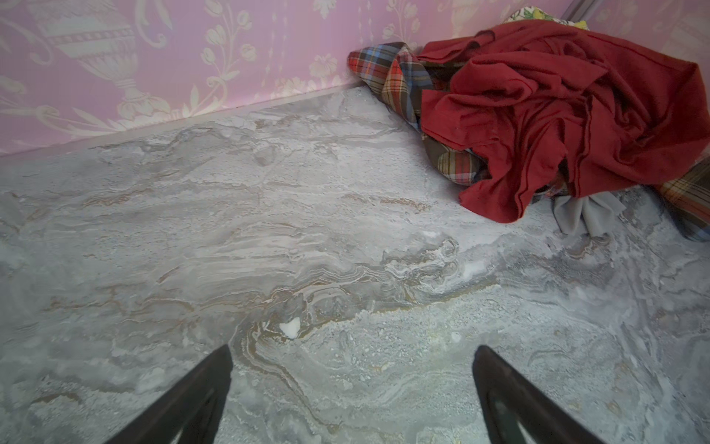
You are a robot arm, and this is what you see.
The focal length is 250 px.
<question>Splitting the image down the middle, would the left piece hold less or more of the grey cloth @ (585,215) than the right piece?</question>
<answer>less</answer>
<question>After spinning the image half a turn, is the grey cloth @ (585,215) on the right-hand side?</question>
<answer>no</answer>
